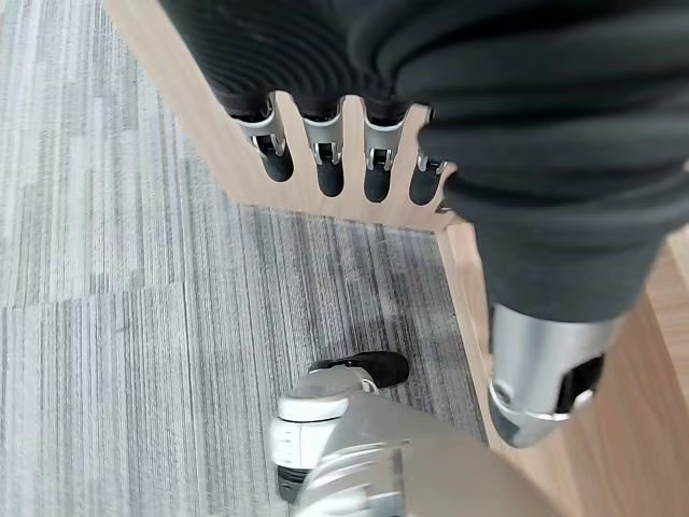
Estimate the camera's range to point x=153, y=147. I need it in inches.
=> Around 28.2 in.
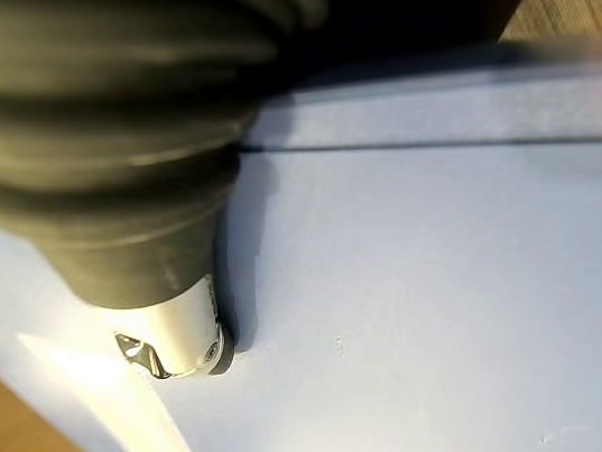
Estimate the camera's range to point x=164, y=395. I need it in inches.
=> Around 6.0 in.
